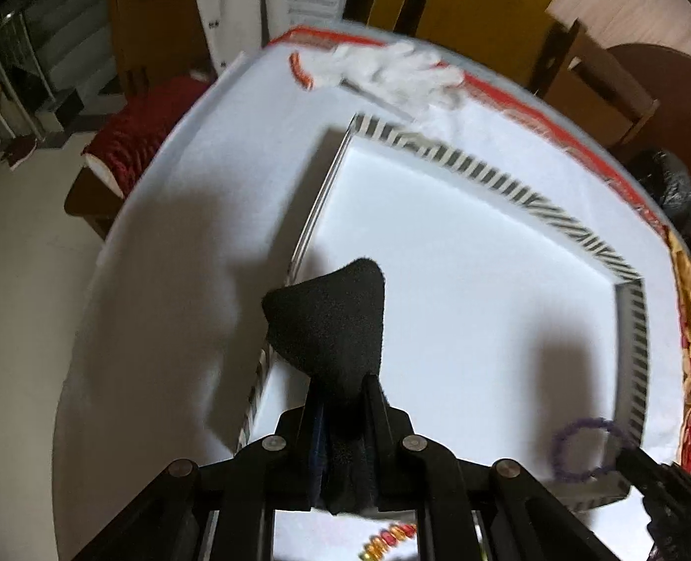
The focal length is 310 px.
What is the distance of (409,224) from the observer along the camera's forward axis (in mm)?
200

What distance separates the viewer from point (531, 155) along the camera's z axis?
0.276 meters

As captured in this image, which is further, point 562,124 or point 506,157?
point 562,124

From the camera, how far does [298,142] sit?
211 mm

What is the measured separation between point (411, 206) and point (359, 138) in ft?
0.204

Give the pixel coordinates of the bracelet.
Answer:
[583,449]

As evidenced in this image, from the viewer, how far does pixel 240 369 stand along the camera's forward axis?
15.2 cm

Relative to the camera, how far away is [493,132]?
0.272 metres

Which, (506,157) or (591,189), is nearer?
(506,157)

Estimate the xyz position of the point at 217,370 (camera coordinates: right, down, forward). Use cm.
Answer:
(-6.9, 4.8, 14.9)

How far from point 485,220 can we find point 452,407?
141 millimetres

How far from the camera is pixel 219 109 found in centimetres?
21.3

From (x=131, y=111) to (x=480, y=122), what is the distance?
83.2cm

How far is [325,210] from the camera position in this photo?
0.190 meters

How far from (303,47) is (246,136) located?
0.161 meters

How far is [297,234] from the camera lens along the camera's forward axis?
0.606 feet

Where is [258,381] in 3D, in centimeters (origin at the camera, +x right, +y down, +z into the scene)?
(-3.8, 4.4, 12.4)

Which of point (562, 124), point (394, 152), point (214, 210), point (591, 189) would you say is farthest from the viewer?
point (562, 124)

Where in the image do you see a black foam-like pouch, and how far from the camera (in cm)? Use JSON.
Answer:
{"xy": [330, 320], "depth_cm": 10.1}

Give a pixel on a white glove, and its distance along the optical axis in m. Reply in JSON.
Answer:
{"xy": [395, 73], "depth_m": 0.258}
